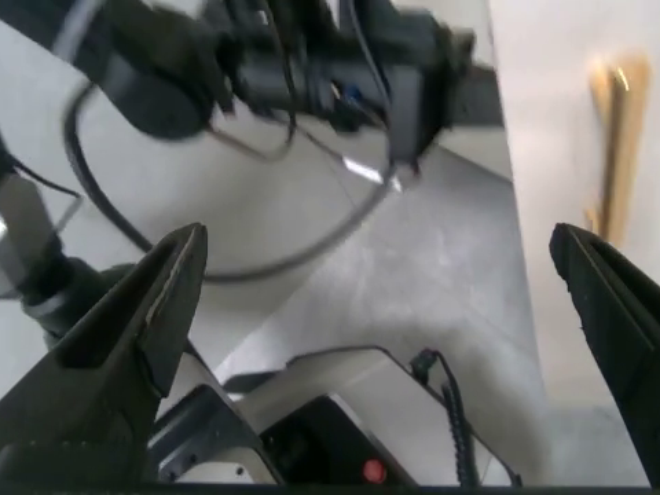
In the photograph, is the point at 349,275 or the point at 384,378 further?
the point at 349,275

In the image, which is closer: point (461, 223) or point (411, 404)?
point (411, 404)

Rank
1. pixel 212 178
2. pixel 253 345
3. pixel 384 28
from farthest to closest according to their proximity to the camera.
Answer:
pixel 253 345 > pixel 212 178 > pixel 384 28

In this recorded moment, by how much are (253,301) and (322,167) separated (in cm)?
34.1

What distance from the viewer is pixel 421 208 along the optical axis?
3.334 ft

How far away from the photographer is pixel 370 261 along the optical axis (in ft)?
3.319

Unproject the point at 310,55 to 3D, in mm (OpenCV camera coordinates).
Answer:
(-11, -111, 260)

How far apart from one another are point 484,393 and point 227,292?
1.787 feet

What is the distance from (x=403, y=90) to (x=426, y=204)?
2.634ft

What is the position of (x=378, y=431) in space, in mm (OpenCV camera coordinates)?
(64, 238, 583)

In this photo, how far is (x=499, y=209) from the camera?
0.927m

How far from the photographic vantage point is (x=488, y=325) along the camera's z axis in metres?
0.823

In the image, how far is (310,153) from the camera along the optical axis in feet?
2.881

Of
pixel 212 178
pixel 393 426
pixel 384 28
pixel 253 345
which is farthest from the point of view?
pixel 253 345

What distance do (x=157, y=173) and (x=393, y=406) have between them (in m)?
0.515

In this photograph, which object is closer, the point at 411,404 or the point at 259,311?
the point at 411,404

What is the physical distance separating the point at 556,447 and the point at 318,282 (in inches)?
22.74

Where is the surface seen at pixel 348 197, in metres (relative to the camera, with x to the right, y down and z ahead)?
(0.042, -0.112, 0.999)

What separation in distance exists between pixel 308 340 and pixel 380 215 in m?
0.333

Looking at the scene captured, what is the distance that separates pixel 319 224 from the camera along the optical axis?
0.998 metres

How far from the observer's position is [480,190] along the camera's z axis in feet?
3.176

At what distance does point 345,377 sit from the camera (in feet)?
2.097

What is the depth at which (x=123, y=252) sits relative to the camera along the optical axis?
0.798 m
